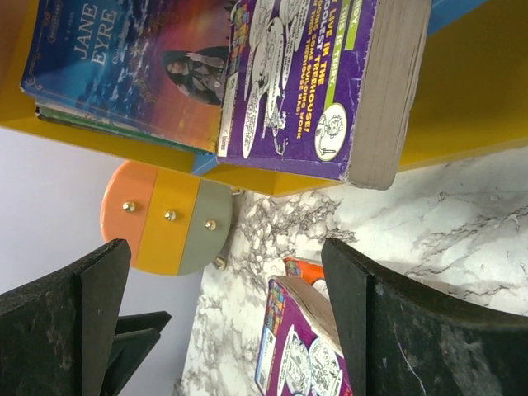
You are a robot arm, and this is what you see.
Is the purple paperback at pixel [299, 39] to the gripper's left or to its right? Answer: right
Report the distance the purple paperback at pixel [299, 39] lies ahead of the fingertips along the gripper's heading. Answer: 9.7 centimetres
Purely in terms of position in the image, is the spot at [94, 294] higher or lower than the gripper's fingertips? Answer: lower
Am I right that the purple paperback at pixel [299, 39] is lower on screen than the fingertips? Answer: no
